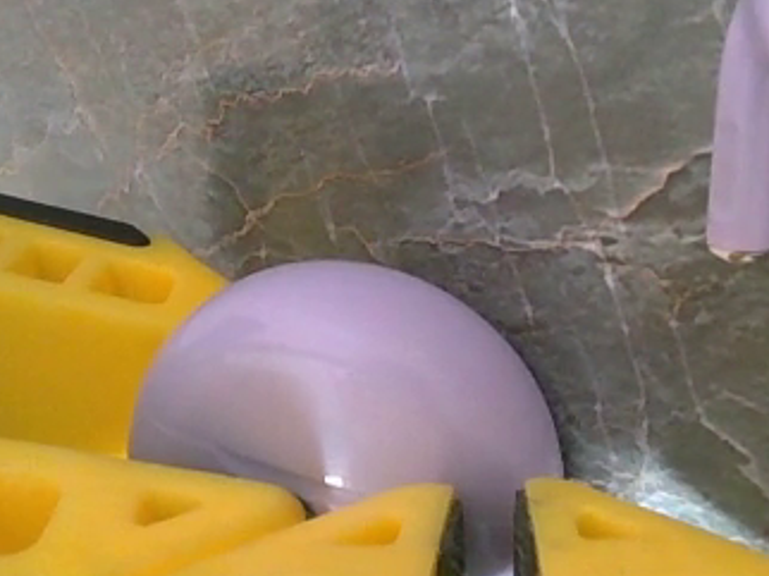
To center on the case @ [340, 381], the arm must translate left.
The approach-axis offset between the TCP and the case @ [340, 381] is 0.8 cm.
